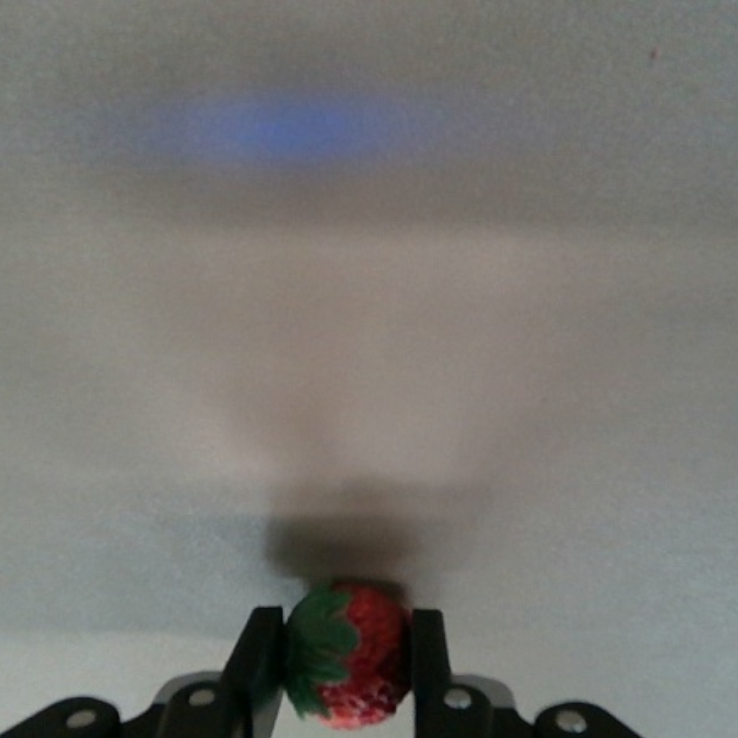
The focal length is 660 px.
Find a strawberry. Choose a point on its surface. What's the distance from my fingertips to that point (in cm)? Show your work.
Where the fingertips would meet: at (350, 647), depth: about 16.4 cm
Strawberry: at (346, 677), depth: about 13.8 cm
Forward = object depth - fingertip depth = 13.8 - 16.4 = -2.6 cm
Right of the fingertips: about 0.1 cm
Down from the fingertips: about -0.3 cm
Distance = sqrt(forward^2 + right^2 + down^2) = sqrt((-2.6)^2 + 0.1^2 + (-0.3)^2) = 2.6 cm
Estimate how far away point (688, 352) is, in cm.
12.3
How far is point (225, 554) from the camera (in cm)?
15.0
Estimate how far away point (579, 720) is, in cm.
10.8
